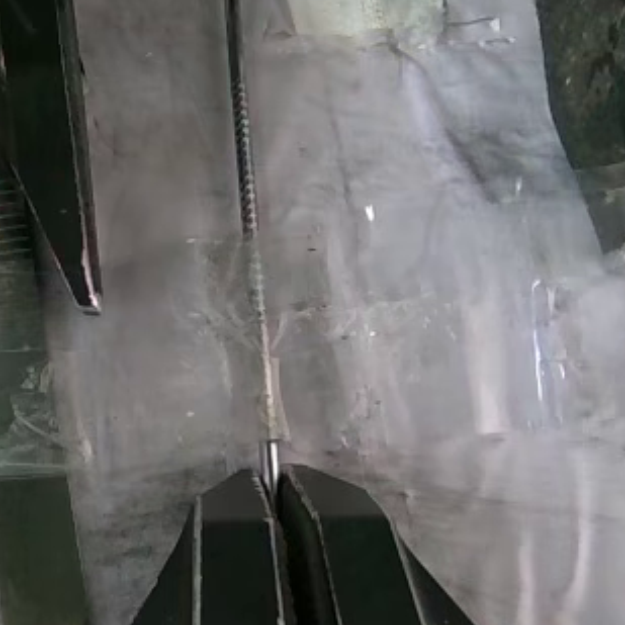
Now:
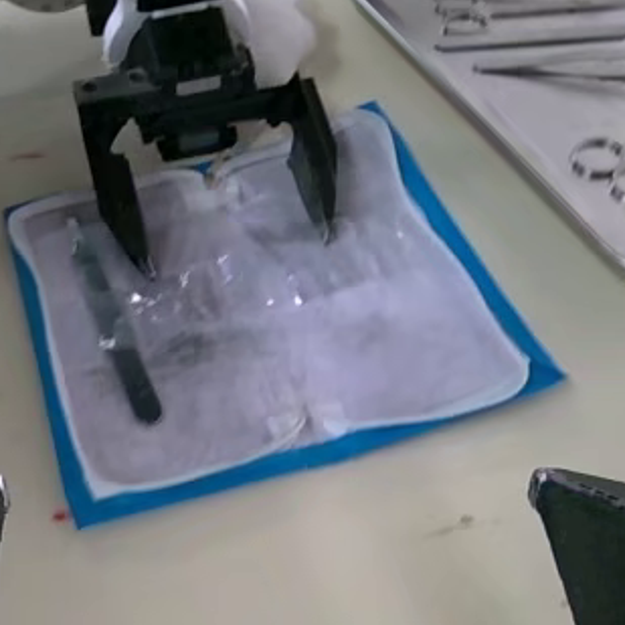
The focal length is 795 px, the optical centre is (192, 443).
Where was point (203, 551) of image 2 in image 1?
out of view
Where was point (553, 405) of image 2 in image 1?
out of view
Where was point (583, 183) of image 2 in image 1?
out of view
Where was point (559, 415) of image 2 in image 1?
out of view
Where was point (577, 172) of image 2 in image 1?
out of view
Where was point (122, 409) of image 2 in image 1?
out of view
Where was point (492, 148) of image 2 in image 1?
out of view
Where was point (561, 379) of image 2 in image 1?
out of view
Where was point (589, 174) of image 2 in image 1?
out of view
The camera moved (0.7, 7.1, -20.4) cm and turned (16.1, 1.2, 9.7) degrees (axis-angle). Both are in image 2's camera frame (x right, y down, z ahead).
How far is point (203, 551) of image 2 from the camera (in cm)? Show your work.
Match in image 1: out of view, so can't triangulate
Depth ≈ 25.6 cm
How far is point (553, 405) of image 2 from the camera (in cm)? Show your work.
Match in image 1: out of view, so can't triangulate
Depth ≈ 27.8 cm
